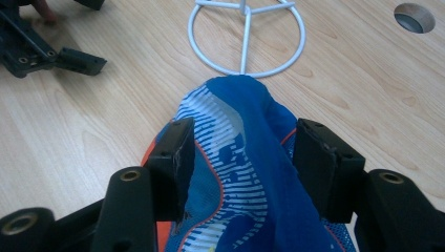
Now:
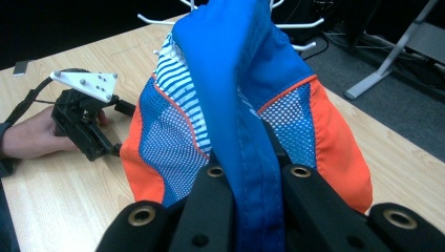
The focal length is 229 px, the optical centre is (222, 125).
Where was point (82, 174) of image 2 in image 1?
[24, 100]
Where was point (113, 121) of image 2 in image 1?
[66, 16]
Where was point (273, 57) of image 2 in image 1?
moved
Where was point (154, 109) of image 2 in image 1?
moved
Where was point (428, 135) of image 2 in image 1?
out of view
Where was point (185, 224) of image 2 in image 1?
on the gripper
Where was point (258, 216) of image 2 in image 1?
moved
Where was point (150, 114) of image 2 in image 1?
moved
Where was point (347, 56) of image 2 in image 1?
out of view
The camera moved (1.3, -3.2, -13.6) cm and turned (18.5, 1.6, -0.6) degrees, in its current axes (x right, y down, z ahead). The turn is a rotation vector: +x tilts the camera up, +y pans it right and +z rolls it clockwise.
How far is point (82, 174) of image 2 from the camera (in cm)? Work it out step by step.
Match in image 1: (24, 100)
Lens distortion: small
Corrected for the turn = (24, 100) rotated by (-18.5, -1.6, 0.6) degrees = (9, 173)
Disparity in x = 9 - 82 = -73 px
Pixels from centre = 9 - 222 = -213 px
Depth = (focal length * move right - pixels from centre * move ahead) / disparity = (229 * 1.3 - (-213) * (-13.6)) / (-73) = (297.7 - 2896.8) / (-73) = -2599.1 / (-73) = 35.6 cm
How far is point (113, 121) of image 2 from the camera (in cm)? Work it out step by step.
Match in image 1: (66, 16)
Lens distortion: small
Corrected for the turn = (66, 16) rotated by (-18.5, -1.6, 0.6) degrees = (72, 94)
Disparity in x = 72 - 113 = -41 px
Pixels from centre = 72 - 222 = -150 px
Depth = (focal length * move right - pixels from centre * move ahead) / disparity = (229 * 1.3 - (-150) * (-13.6)) / (-41) = (297.7 - 2040) / (-41) = -1742.3 / (-41) = 42.5 cm
